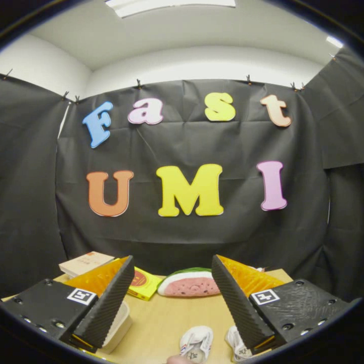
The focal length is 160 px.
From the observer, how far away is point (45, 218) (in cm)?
79.9

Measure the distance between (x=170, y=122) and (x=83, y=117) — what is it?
2.416 ft

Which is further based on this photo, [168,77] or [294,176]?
[168,77]

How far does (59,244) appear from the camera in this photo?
2.781ft

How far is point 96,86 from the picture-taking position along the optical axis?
120.3cm

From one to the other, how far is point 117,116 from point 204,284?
1224 millimetres

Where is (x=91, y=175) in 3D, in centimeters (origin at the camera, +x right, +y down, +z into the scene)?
(-58.9, -5.4, 95.1)

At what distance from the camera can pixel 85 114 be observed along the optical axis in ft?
3.347

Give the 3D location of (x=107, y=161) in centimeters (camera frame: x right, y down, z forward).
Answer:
(-46.8, -15.1, 95.2)

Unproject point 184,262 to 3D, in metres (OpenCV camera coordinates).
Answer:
(0.015, 0.523, 0.812)

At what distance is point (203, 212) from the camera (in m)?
0.843

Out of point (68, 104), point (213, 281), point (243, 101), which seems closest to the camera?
point (213, 281)

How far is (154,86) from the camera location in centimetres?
98.9

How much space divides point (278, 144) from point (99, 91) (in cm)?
159.2

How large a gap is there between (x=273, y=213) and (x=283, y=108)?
79.3cm

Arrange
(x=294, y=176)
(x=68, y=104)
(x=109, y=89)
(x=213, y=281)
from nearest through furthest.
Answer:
(x=213, y=281)
(x=294, y=176)
(x=68, y=104)
(x=109, y=89)

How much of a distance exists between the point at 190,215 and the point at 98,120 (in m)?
0.979

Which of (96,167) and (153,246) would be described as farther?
(96,167)

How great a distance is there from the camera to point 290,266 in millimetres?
713

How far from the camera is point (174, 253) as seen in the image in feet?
2.711

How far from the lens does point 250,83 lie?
0.904m

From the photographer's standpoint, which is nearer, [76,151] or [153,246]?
[153,246]

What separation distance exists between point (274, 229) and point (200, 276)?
0.524 metres
